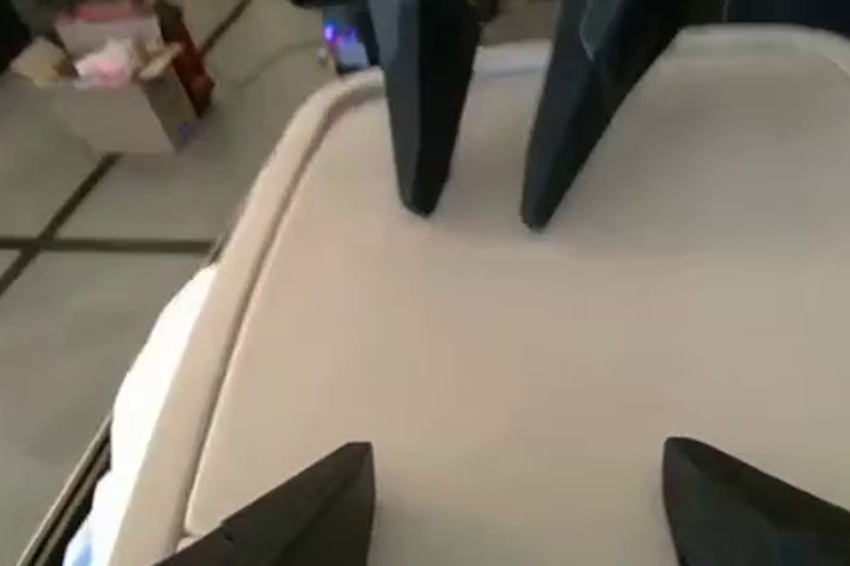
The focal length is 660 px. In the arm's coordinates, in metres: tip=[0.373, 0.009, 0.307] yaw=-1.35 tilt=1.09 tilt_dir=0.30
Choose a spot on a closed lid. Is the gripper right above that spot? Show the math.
Closed lid: at (613, 333)
Spot straight below the gripper: (519, 497)
Offset right in the image ~ 0.021 m
Offset up in the image ~ 0.035 m
Image right, in the arm's axes = (cos(yaw), sin(yaw)) = (cos(-1.35), sin(-1.35)) = (0.219, -0.976)
Image up, in the arm's axes = (-sin(yaw), cos(yaw)) = (0.976, 0.219)
Move = offset right * image right + offset up * image up = 0.021 * (0.219, -0.976) + 0.035 * (0.976, 0.219) = (0.039, -0.013) m
Goal = tip + move = (0.373, 0.009) + (0.039, -0.013) = (0.412, -0.004) m
Length of the move = sqrt(0.039**2 + (-0.013)**2) = 0.041 m
Lined up (within 0.02 m)? 0.041 >= 0.02, so no
